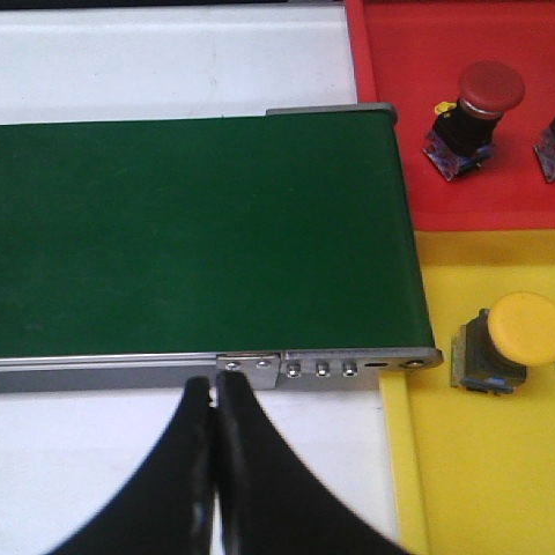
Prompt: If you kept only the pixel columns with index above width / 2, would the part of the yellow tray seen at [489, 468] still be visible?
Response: yes

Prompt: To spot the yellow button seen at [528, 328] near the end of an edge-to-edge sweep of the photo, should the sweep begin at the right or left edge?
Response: left

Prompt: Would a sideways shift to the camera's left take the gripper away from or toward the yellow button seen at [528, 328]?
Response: away from

